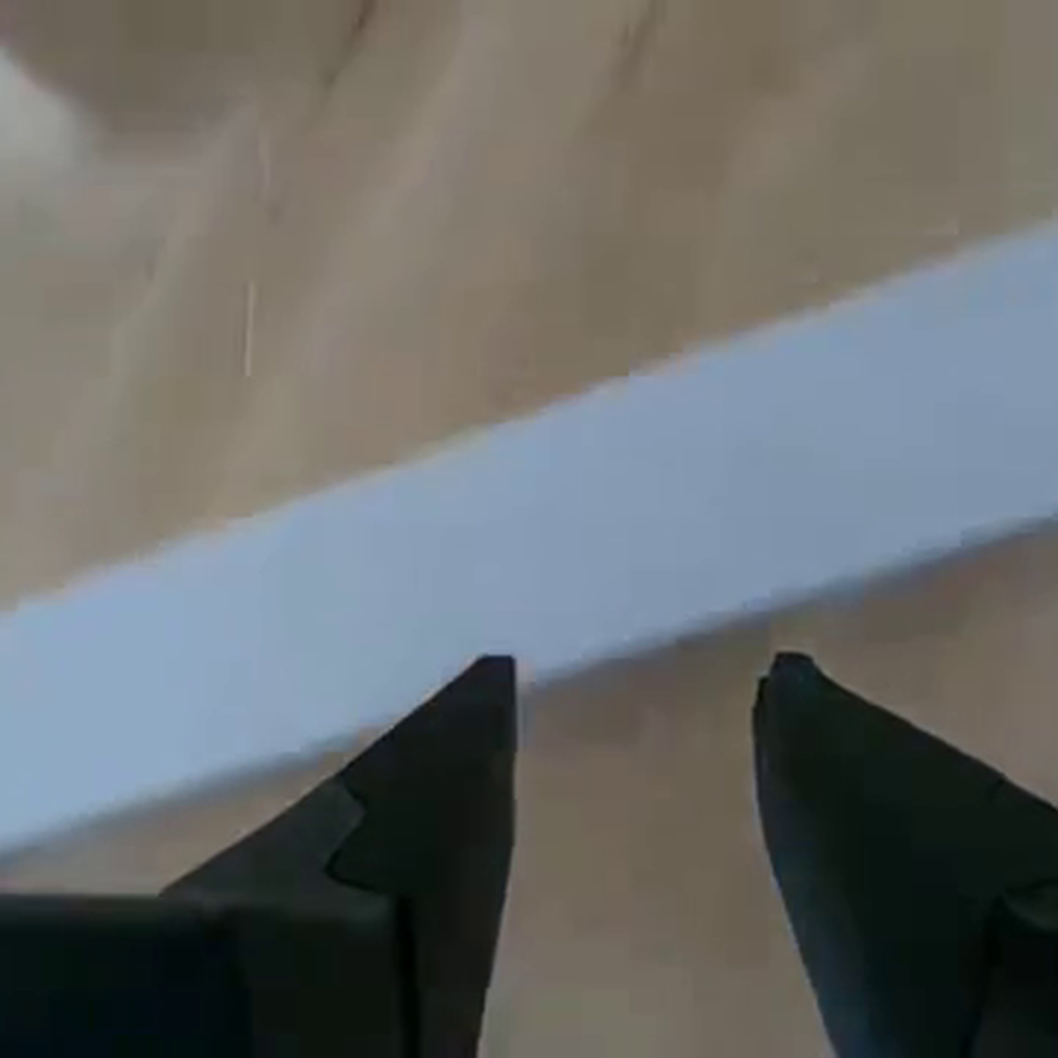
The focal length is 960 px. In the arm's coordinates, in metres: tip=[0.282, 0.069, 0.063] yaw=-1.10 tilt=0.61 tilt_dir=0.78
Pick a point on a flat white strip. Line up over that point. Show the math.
Flat white strip: at (474, 559)
Going straight down, the gripper lands at: (680, 725)
Gap right in the picture ≈ -0.040 m
Gap up in the picture ≈ 0.032 m
Picture right, in the arm's axes = (cos(yaw), sin(yaw)) = (cos(-1.10), sin(-1.10)) = (0.454, -0.891)
Picture up, in the arm's axes = (-sin(yaw), cos(yaw)) = (0.891, 0.454)
Move = gap right * picture right + gap up * picture up = -0.040 * (0.454, -0.891) + 0.032 * (0.891, 0.454) = (0.010, 0.050) m
Target = tip + move = (0.282, 0.069) + (0.010, 0.050) = (0.292, 0.119) m
Length of the move = sqrt(0.010^2 + 0.050^2) = 0.051 m
Lined up already (within 0.02 m)? 0.051 >= 0.02, so no
